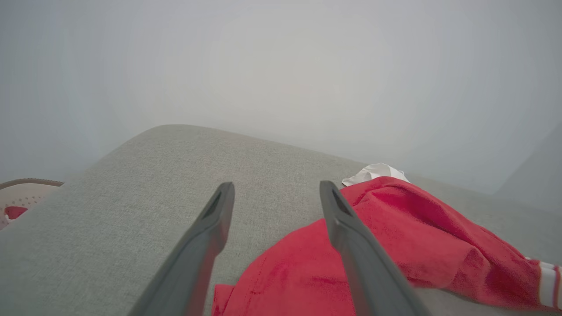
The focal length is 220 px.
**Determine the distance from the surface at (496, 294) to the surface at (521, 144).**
61.1 centimetres

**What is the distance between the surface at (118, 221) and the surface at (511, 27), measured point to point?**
80.4 centimetres

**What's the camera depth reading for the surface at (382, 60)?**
50.3 centimetres

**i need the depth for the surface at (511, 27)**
44.1 centimetres

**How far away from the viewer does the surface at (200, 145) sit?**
39.9 centimetres

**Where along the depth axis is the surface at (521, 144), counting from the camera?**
58.6 centimetres

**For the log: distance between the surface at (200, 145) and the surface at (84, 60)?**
47.7 centimetres

